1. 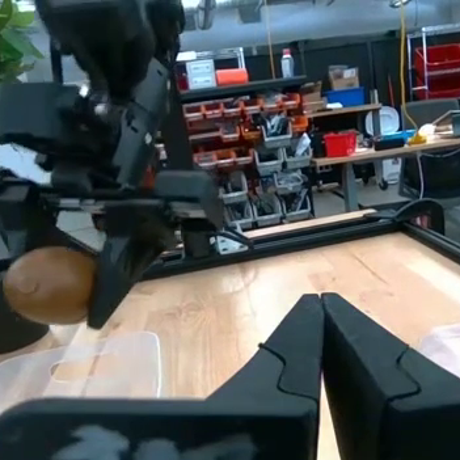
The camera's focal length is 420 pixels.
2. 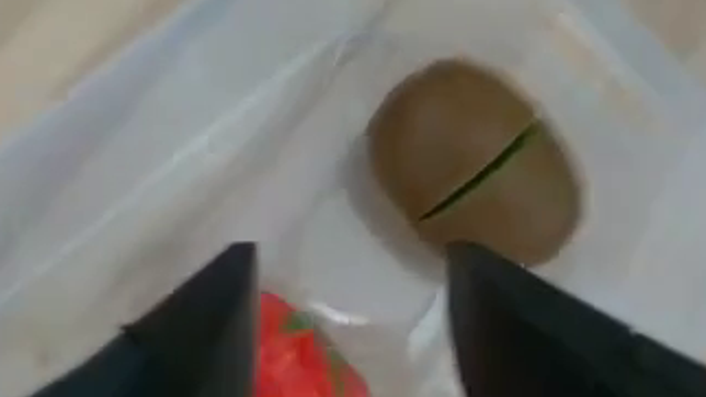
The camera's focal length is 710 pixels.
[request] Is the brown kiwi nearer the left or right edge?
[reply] Right
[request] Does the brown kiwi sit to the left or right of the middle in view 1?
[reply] Left
